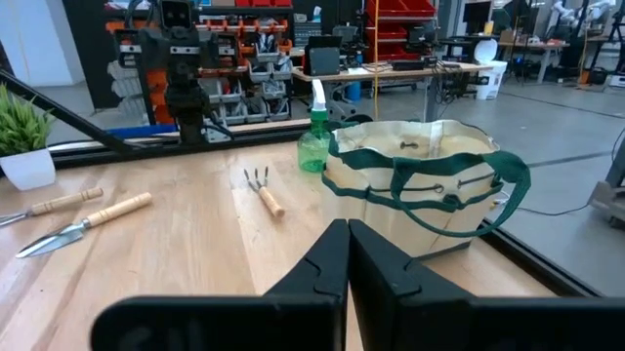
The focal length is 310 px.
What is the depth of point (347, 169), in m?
0.325
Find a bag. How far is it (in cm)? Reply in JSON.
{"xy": [415, 174], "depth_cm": 28.7}
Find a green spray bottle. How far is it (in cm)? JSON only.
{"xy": [313, 142], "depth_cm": 59.2}
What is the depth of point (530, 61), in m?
5.117
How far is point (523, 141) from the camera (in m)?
3.121
